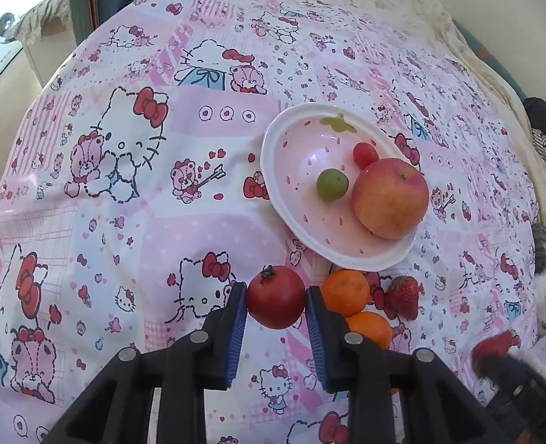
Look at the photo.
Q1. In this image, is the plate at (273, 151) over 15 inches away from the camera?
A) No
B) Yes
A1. A

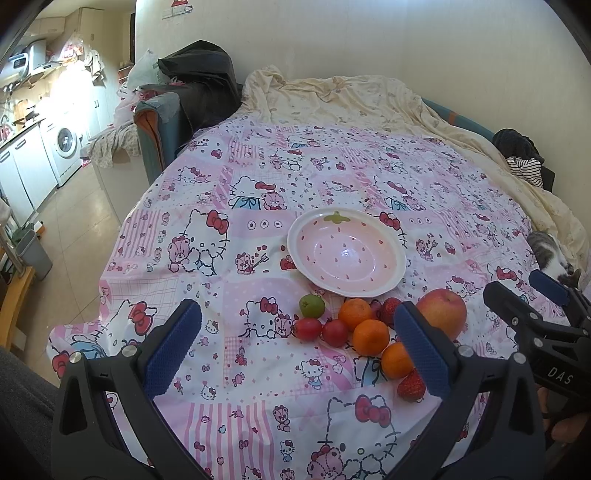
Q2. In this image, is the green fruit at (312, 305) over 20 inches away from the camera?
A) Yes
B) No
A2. B

